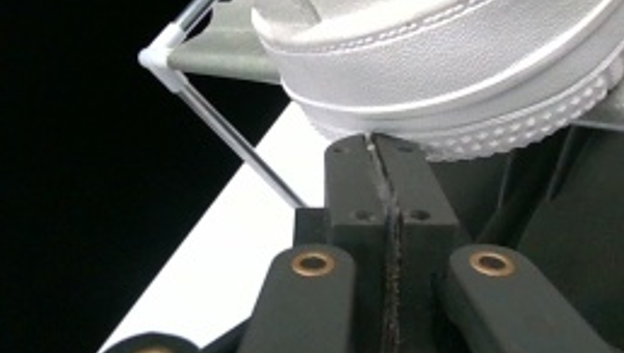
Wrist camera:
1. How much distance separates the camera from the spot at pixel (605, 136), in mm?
273 mm.
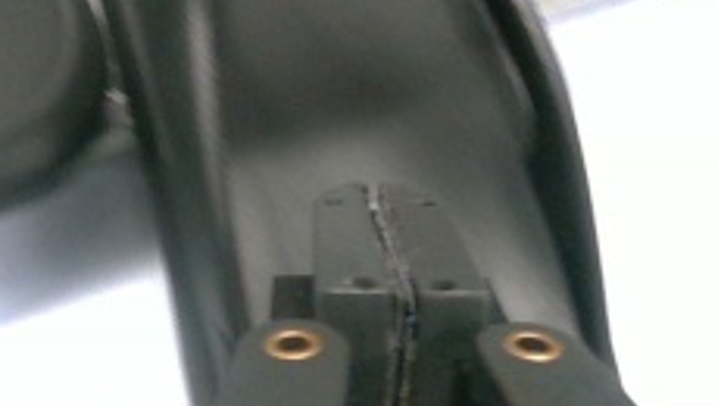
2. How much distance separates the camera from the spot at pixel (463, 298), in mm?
80 mm.
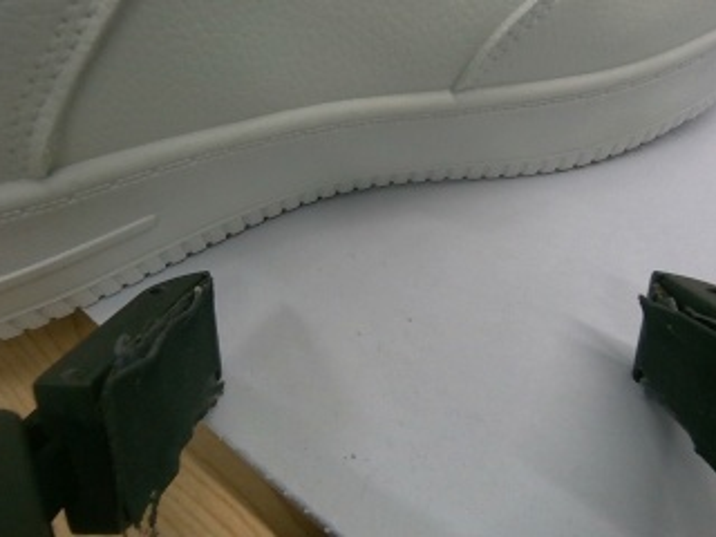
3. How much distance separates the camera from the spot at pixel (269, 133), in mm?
107 mm.
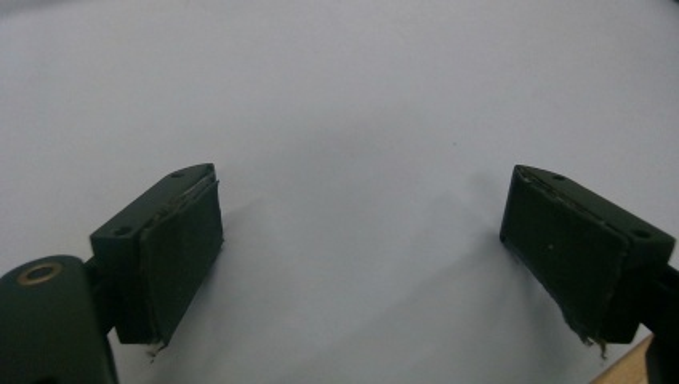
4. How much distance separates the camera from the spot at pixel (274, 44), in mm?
154 mm.
